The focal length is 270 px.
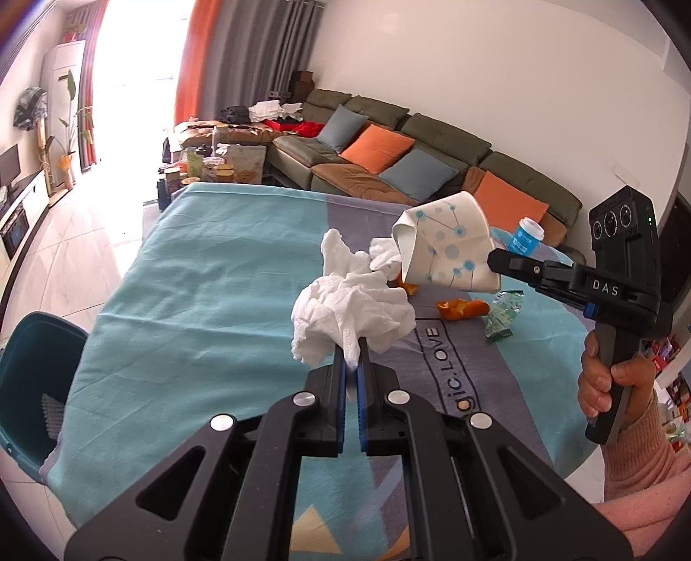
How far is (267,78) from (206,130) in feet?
5.12

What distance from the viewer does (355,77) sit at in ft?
7.17

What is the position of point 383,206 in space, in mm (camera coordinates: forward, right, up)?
(424, 55, 117)

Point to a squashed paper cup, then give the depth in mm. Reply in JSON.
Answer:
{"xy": [445, 242], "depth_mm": 214}

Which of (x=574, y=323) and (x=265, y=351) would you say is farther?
(x=574, y=323)

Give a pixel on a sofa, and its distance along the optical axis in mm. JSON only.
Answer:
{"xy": [445, 137], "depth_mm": 1555}

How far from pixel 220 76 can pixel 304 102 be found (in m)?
1.19

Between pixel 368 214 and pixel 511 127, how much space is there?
1632 mm

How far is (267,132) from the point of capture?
6.512 ft

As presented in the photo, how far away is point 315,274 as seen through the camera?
262 mm

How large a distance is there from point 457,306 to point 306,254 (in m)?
0.17

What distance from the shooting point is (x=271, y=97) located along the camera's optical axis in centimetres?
268.9

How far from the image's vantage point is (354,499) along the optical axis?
0.12 meters

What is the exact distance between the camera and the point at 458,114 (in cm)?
155.3

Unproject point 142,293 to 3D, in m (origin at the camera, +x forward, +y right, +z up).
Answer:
(0.179, -0.181, -0.014)

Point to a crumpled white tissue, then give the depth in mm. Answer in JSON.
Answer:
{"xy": [350, 302], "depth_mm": 123}

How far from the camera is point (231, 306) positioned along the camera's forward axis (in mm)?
203

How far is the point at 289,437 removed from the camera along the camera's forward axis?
0.06 metres

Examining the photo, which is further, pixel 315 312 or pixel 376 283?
pixel 376 283

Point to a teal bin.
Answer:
[35, 380]

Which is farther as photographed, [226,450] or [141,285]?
[141,285]
